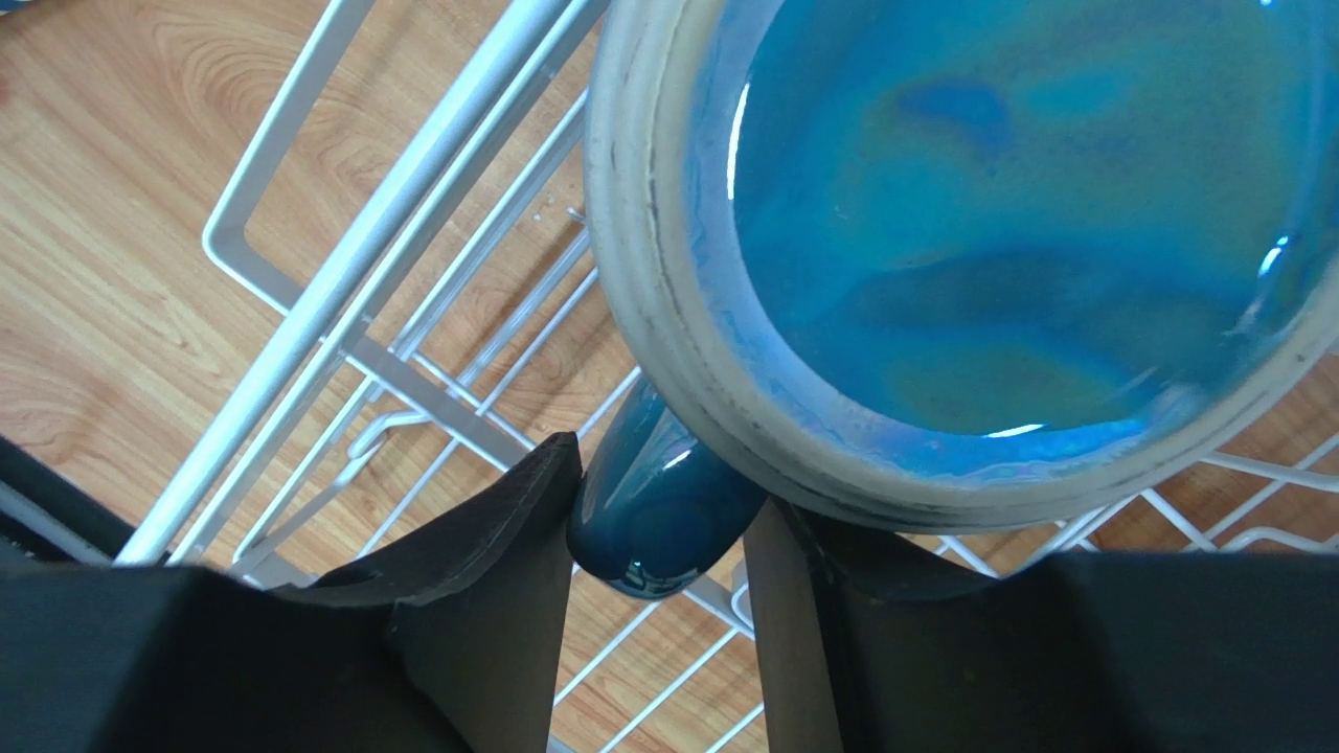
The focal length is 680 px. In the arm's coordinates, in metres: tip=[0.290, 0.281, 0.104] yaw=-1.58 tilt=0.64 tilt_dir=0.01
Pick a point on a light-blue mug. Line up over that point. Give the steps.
Light-blue mug: pixel (1021, 205)
Spot straight below the gripper: (658, 451)
Offset right in the picture ~ 0.043 m
Offset up in the picture ~ 0.052 m
Picture right, in the arm's axes = (cos(yaw), sin(yaw)) = (cos(-1.58), sin(-1.58)) = (-0.009, -1.000)
Picture up, in the arm's axes = (-sin(yaw), cos(yaw)) = (1.000, -0.009)
Move = offset right * picture right + offset up * picture up = 0.043 * (-0.009, -1.000) + 0.052 * (1.000, -0.009) = (0.052, -0.043) m
New position = tip + move = (0.290, 0.281) + (0.052, -0.043) = (0.342, 0.238) m
Distance to move = sqrt(0.052**2 + (-0.043)**2) = 0.067 m
Lined up already (within 0.02 m)? 0.067 >= 0.02, so no
